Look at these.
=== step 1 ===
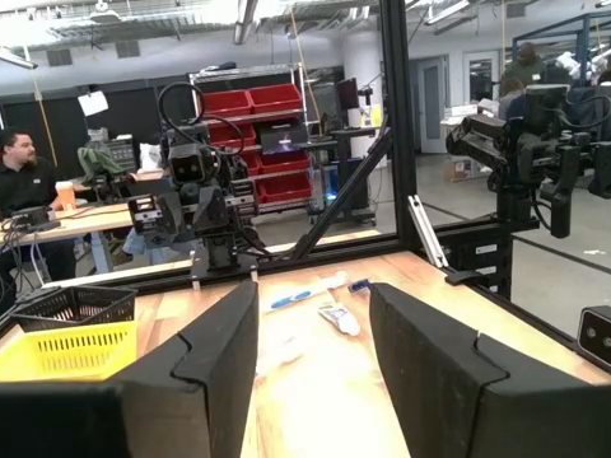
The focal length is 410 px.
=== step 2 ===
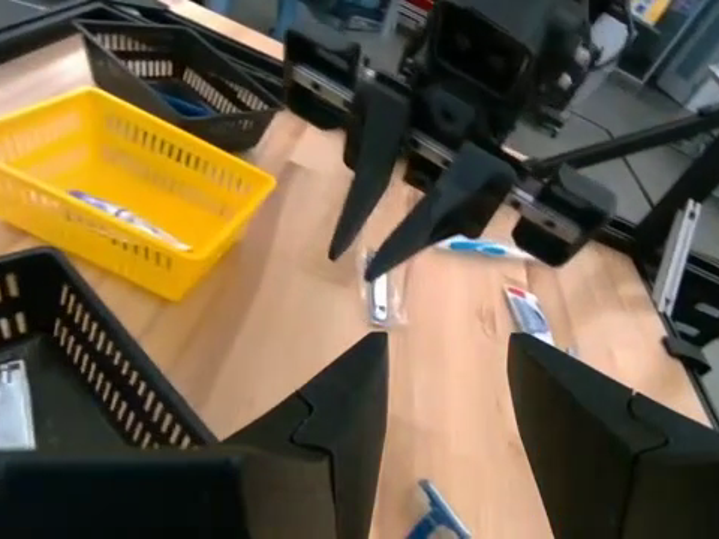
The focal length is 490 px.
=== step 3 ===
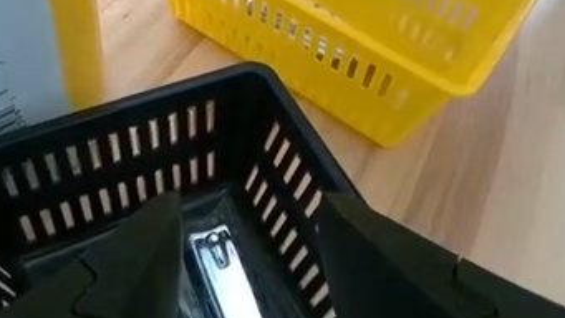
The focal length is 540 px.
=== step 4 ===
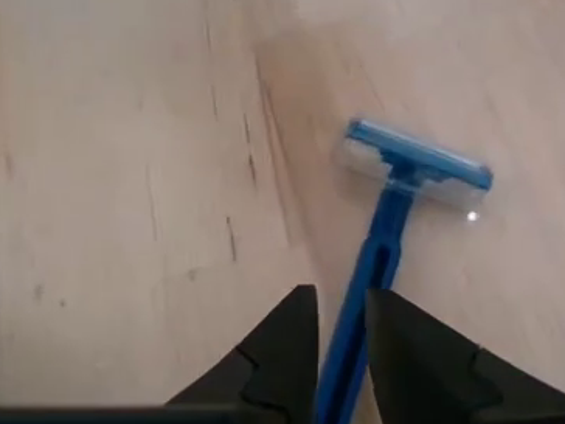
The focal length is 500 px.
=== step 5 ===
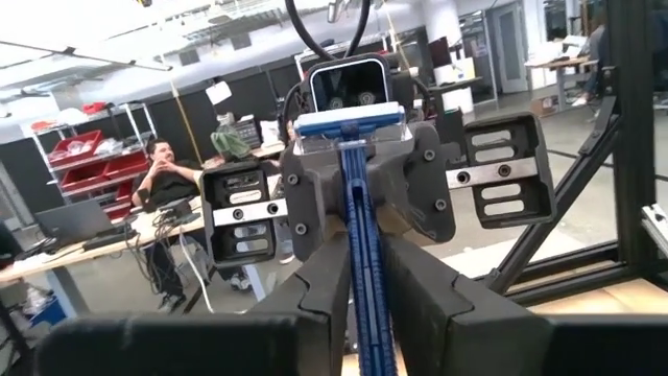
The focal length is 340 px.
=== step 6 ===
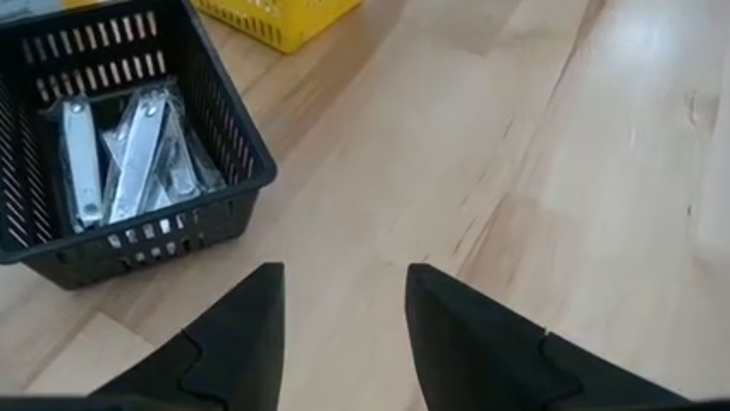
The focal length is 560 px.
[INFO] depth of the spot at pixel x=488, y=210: 1.0 feet
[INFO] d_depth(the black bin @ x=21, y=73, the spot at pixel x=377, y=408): 0.2 feet
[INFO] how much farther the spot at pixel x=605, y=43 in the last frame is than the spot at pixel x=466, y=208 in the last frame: 0.3 feet
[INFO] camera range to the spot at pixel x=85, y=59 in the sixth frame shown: 1.0 feet
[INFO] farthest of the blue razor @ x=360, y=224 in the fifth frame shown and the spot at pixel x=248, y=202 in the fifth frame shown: the spot at pixel x=248, y=202 in the fifth frame shown
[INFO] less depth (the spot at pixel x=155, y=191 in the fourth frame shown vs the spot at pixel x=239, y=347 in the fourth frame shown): the spot at pixel x=239, y=347 in the fourth frame shown
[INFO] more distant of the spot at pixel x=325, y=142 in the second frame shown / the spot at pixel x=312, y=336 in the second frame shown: the spot at pixel x=325, y=142 in the second frame shown
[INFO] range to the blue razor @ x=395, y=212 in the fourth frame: 0.5 feet
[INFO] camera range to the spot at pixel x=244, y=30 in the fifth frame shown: 14.4 feet
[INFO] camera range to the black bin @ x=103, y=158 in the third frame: 0.6 feet
